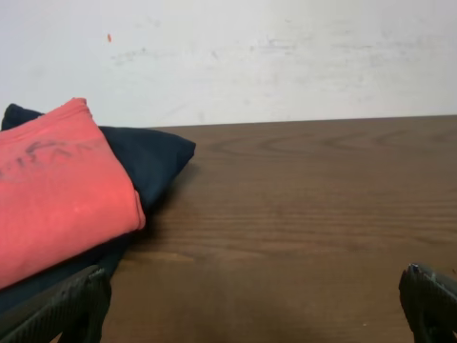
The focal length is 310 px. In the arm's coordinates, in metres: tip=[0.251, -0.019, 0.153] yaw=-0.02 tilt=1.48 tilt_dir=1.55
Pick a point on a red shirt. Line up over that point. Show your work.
Red shirt: at (31, 206)
Going straight down, the gripper lands: below the image
Gap right in the image ~ -0.177 m
Gap up in the image ~ 0.128 m
Image right, in the arm's axes = (cos(yaw), sin(yaw)) = (cos(-0.02), sin(-0.02)) = (1.000, -0.020)
Image up, in the arm's axes = (-sin(yaw), cos(yaw)) = (0.020, 1.000)
Move = gap right * image right + gap up * image up = -0.177 * (1.000, -0.020) + 0.128 * (0.020, 1.000) = (-0.174, 0.132) m
Goal = tip + move = (0.251, -0.019) + (-0.174, 0.132) = (0.077, 0.113) m
Distance to move = sqrt((-0.174)**2 + 0.132**2) = 0.218 m
Lined up before the move (within 0.02 m)? 0.218 >= 0.02, so no
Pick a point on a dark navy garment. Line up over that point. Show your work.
Dark navy garment: at (149, 156)
Going straight down, the gripper lands: below the image
Gap right in the image ~ -0.128 m
Gap up in the image ~ 0.260 m
Image right, in the arm's axes = (cos(yaw), sin(yaw)) = (cos(-0.02), sin(-0.02)) = (1.000, -0.020)
Image up, in the arm's axes = (-sin(yaw), cos(yaw)) = (0.020, 1.000)
Move = gap right * image right + gap up * image up = -0.128 * (1.000, -0.020) + 0.260 * (0.020, 1.000) = (-0.123, 0.263) m
Goal = tip + move = (0.251, -0.019) + (-0.123, 0.263) = (0.128, 0.244) m
Distance to move = sqrt((-0.123)**2 + 0.263**2) = 0.290 m
Lined up before the move (within 0.02 m)? 0.290 >= 0.02, so no
